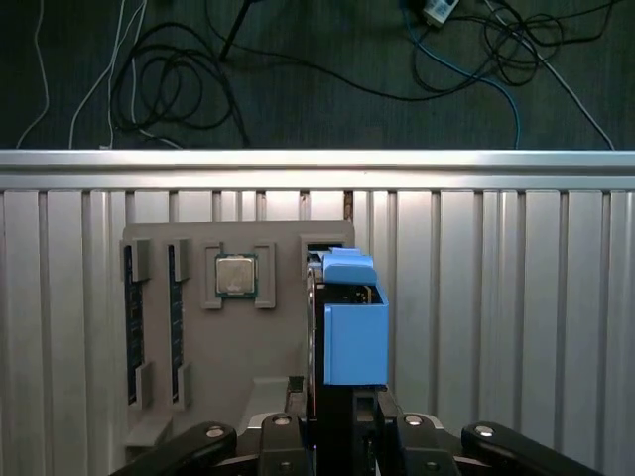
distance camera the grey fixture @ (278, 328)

353 millimeters

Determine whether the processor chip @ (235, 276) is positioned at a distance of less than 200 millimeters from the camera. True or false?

false

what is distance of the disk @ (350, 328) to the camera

120 millimeters

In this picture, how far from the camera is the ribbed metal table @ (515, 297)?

362 millimeters

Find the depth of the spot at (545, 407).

366 millimeters

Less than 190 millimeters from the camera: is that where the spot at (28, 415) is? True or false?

false

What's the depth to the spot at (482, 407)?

365 millimeters

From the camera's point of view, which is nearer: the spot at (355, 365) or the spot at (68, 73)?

the spot at (355, 365)

